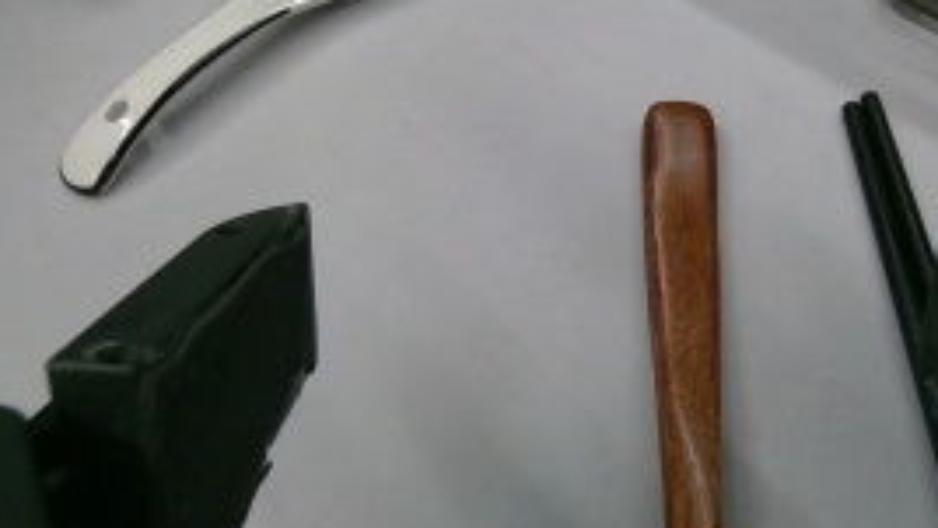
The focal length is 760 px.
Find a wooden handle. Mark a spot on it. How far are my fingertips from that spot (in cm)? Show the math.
Where the fingertips would meet: at (601, 244), depth ≈ 11.2 cm
Wooden handle: at (680, 141), depth ≈ 16.4 cm
Forward = object depth − fingertip depth = 16.4 − 11.2 = 5.2 cm
Right of the fingertips ≈ 2.1 cm
Down from the fingertips ≈ -1.8 cm
Distance = √(forward² + right² + down²) = √(5.2² + 2.1² + (-1.8)²) = 5.9 cm
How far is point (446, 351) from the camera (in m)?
0.145
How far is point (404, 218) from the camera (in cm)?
16.5
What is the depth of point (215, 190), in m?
0.176
